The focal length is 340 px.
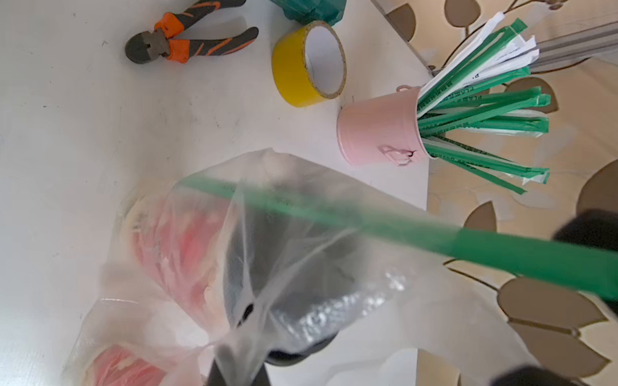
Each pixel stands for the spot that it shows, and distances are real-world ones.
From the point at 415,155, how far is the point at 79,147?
390mm

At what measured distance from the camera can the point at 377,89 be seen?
618mm

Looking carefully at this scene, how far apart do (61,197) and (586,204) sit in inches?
30.95

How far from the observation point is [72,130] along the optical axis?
23.3 cm

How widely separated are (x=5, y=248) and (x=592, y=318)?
2.613 ft

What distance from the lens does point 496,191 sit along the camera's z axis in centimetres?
76.5

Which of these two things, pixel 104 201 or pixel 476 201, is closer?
pixel 104 201

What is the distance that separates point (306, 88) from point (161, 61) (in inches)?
6.63

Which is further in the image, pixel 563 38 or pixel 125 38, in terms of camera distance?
pixel 563 38

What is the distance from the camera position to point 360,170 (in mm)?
565

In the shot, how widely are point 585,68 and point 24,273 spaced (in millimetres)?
900

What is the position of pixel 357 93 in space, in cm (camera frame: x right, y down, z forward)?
(7.1, -14.9, 56.4)

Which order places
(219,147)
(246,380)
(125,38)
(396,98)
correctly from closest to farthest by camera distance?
1. (246,380)
2. (125,38)
3. (219,147)
4. (396,98)

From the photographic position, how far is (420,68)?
75.8 cm

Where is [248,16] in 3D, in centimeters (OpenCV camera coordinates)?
(-7.2, -19.3, 38.1)

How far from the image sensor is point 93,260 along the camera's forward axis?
24.7 centimetres

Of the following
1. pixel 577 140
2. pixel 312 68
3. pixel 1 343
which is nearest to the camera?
pixel 1 343

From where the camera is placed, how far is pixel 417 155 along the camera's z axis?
47.3 cm

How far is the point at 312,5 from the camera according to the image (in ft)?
1.321

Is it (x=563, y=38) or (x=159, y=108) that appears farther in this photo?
(x=563, y=38)

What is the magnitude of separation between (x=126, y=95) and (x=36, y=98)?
7.0cm

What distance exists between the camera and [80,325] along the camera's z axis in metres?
0.240

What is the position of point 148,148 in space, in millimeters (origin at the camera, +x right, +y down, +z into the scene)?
(-145, -38, 284)
